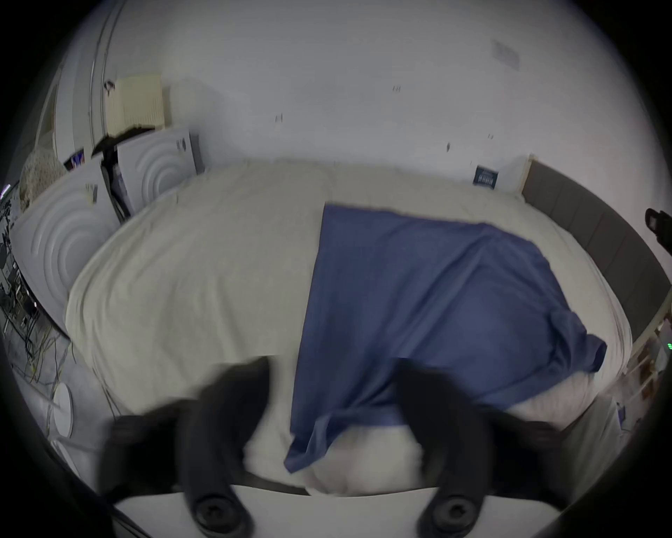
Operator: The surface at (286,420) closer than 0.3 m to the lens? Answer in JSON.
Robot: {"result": true}
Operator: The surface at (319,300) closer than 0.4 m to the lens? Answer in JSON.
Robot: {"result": true}
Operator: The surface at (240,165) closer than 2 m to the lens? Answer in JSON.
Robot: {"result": true}
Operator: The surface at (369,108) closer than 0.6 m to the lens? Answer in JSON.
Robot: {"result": false}
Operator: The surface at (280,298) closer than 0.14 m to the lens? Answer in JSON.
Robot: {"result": false}
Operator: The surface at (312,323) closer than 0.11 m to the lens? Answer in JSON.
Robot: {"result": false}
